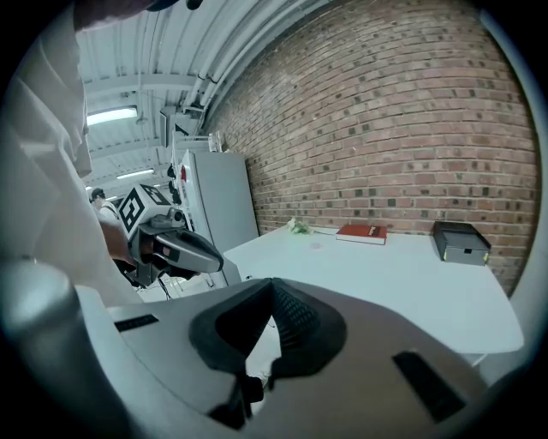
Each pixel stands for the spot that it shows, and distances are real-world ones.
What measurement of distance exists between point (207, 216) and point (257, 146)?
808mm

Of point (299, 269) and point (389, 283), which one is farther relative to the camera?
point (299, 269)

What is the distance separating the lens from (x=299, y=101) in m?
0.735

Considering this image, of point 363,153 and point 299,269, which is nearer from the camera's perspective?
point 299,269

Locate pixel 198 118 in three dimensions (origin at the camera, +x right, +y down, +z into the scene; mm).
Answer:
(-1338, -1709, 1728)

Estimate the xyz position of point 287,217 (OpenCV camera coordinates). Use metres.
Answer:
(0.106, 0.002, 1.135)

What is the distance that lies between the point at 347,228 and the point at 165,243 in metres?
0.795

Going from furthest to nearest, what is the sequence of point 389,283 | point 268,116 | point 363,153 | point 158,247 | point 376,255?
point 268,116, point 363,153, point 376,255, point 389,283, point 158,247

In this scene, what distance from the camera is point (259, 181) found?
1275 mm

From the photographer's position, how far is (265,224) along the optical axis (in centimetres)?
138.7

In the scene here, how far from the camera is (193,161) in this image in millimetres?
916

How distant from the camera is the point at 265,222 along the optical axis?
1.387 meters

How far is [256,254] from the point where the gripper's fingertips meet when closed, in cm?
59.5

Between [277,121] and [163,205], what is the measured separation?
1.079 meters

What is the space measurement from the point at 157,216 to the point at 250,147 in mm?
1294

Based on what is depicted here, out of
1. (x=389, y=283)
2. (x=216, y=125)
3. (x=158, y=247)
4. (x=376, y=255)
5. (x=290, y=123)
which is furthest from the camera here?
(x=216, y=125)

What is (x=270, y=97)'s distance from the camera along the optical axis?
882 mm

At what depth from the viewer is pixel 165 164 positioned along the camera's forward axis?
10.648 ft

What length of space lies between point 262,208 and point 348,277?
1.095 meters

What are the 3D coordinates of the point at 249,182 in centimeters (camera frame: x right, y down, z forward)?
(-28.8, -39.2, 140.9)

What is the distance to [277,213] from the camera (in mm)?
1207

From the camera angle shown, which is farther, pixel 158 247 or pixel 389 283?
pixel 389 283

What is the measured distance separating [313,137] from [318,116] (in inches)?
5.71

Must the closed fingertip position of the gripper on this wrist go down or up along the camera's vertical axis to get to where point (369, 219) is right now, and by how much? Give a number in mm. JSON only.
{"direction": "up", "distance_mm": 42}

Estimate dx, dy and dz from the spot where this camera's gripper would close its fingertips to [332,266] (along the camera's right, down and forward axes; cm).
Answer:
(22.6, 13.4, 34.6)

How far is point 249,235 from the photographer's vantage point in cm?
134.2

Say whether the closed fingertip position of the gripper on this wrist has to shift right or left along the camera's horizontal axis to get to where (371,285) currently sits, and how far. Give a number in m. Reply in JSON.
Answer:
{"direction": "right", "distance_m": 0.292}
